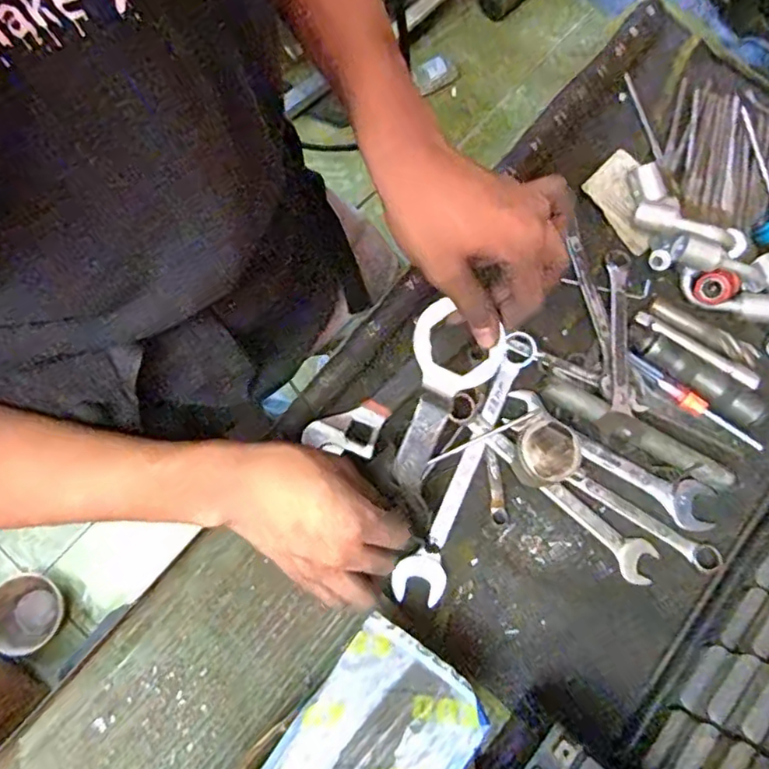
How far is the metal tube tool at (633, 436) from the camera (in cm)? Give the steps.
Edges: (546, 385), (732, 484)
True span across the view ≈ 18.4 cm
Span in the image = √((732 − 546)² + (484 − 385)²) = 211 px
Focal length ≈ 600 px
Distance = focal length × true span ÷ span in the image = 600 × 18.4 ÷ 211 = 52.3 cm
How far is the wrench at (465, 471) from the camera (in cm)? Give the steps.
Edges: (533, 336), (402, 602)
True span across the view ≈ 25.6 cm
Span in the image = √((533 − 402)² + (602 − 336)²) = 297 px
Distance = focal length × true span ÷ span in the image = 600 × 25.6 ÷ 297 = 51.7 cm
